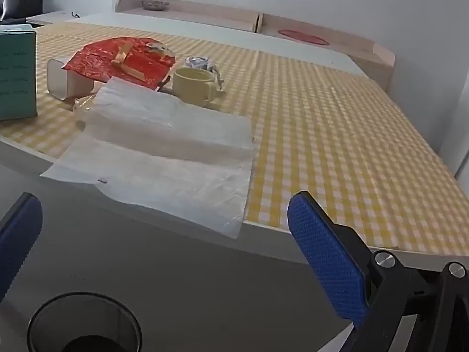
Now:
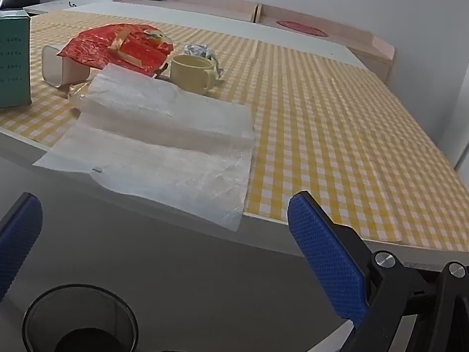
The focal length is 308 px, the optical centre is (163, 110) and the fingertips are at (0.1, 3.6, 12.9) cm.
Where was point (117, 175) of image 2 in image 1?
[121, 185]
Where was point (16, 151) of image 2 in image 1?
[23, 162]
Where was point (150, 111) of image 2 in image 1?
[152, 123]
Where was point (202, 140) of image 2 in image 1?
[203, 151]
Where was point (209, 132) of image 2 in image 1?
[209, 143]
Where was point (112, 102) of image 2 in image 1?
[116, 115]
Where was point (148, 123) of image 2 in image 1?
[150, 134]
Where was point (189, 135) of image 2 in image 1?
[190, 146]
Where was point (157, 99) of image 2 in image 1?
[159, 111]
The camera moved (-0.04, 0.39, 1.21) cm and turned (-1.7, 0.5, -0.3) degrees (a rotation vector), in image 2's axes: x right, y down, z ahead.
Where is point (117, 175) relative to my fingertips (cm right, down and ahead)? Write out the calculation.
Match in image 1: (121, 185)
Lens distortion: small
Corrected for the turn = (121, 185) rotated by (1.7, -0.5, 0.3) degrees = (118, 175)
Disparity in x = 118 − 117 = 1 px, too small to triangulate
Estimated depth ≈ 28.2 cm
Right of the camera ≈ -4.3 cm
Down from the camera ≈ 6.1 cm
From the fingertips = (right, down, depth) − fingertips = (-4.3, 6.1, 28.2) − (0.1, 3.6, 12.9) = (-4.4, 2.5, 15.3) cm
Between the fingers? no
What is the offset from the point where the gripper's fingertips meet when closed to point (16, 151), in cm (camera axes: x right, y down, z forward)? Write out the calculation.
Match in image 1: (23, 162)
Lens distortion: too large to triangulate
Estimated depth ≈ 32.6 cm
Right of the camera ≈ -17.1 cm
Down from the camera ≈ 4.7 cm
From the fingertips = (right, down, depth) − fingertips = (-17.1, 4.7, 32.6) − (0.1, 3.6, 12.9) = (-17.2, 1.1, 19.7) cm
Between the fingers? no
